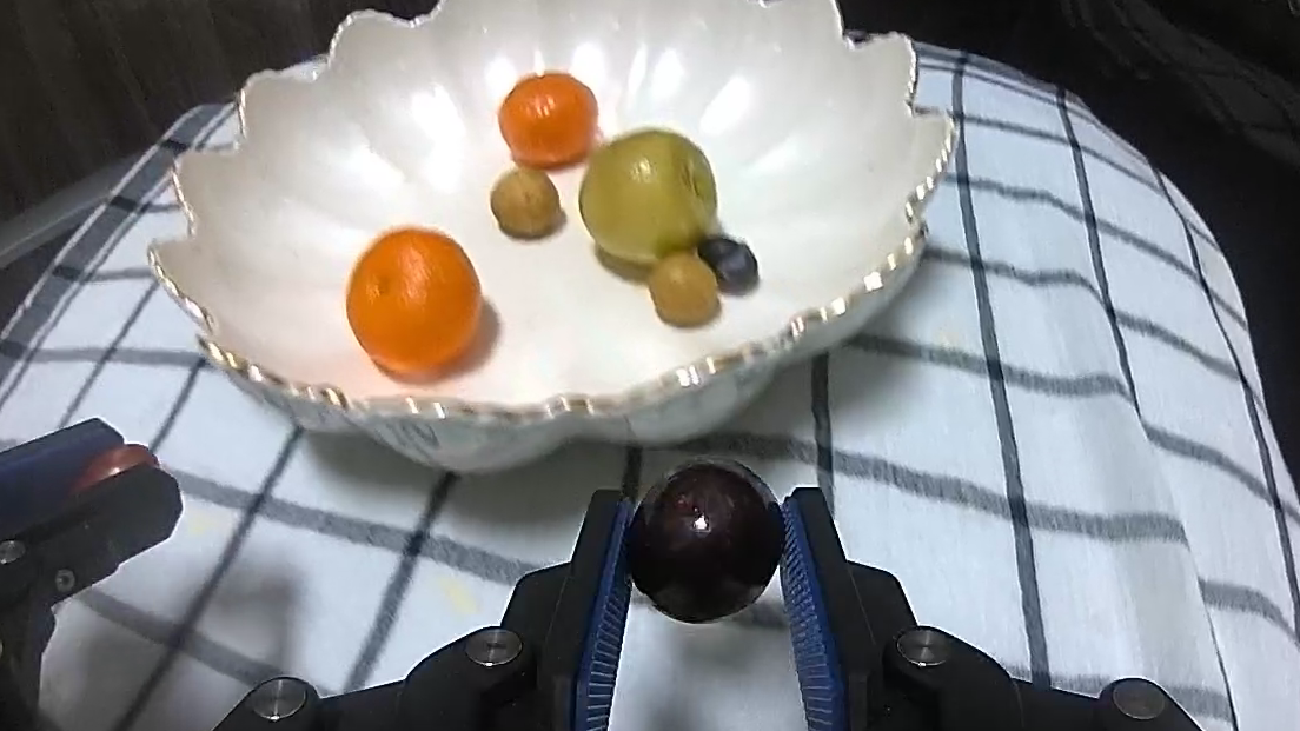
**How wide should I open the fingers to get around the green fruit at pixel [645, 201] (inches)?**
1.9 in

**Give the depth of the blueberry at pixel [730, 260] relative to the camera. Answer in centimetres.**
24.1 cm

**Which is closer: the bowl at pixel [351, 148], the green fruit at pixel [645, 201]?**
the green fruit

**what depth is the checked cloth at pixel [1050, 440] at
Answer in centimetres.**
20.9 cm

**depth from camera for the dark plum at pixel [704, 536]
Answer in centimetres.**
10.8 cm

